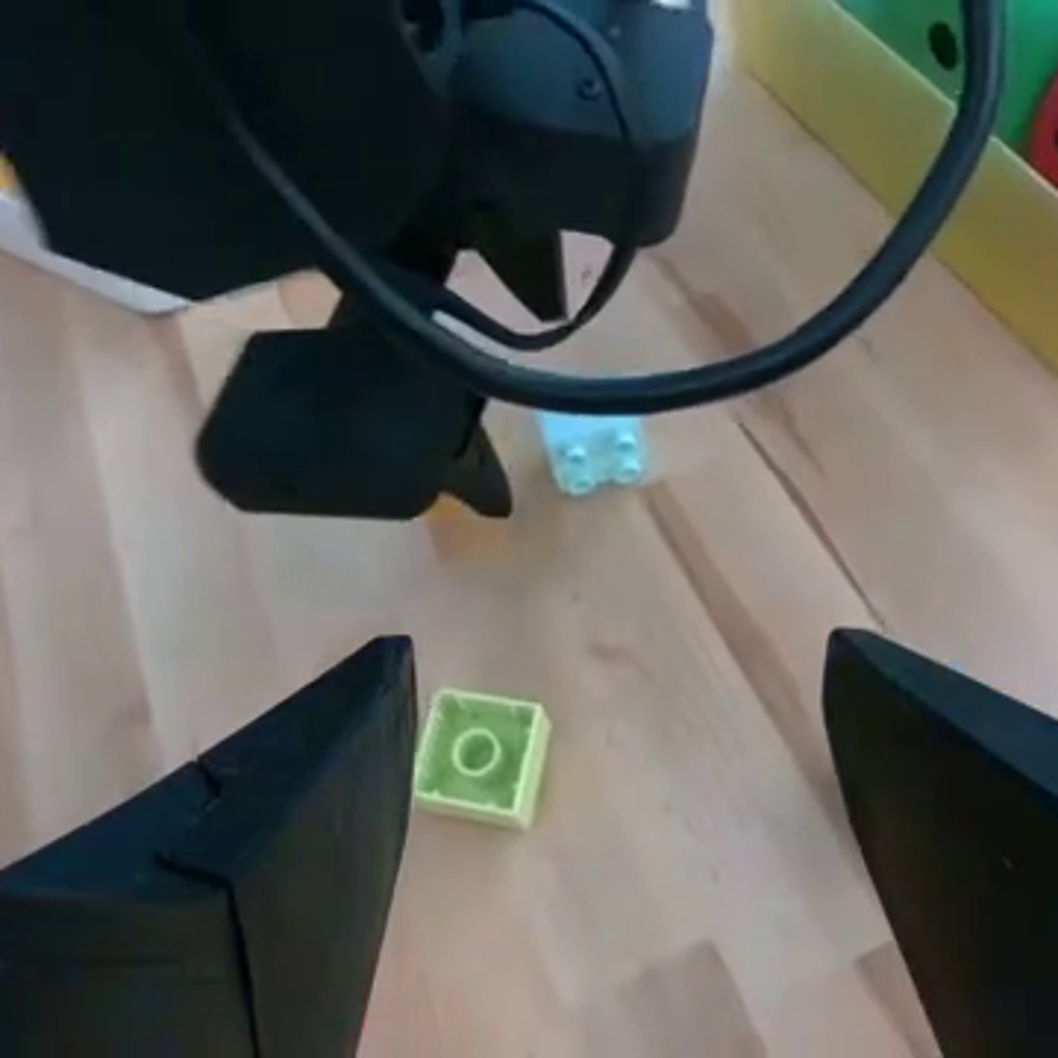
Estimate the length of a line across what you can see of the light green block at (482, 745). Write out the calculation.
Physical span ≈ 3.5 cm
Opposite edges: (470, 818), (492, 694)
Span in pixels = √((492 − 470)² + (818 − 694)²) = 126 px
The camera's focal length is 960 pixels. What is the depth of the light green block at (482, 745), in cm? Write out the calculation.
Depth = focal length × physical span ÷ span in pixels = 960 × 3.5 ÷ 126 = 26.7 cm
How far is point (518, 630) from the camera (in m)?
0.308
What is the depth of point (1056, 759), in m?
0.074
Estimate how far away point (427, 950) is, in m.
0.264
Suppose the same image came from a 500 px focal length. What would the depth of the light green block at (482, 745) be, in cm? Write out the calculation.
Depth = focal length × physical span ÷ span in pixels = 500 × 3.5 ÷ 126 = 13.9 cm
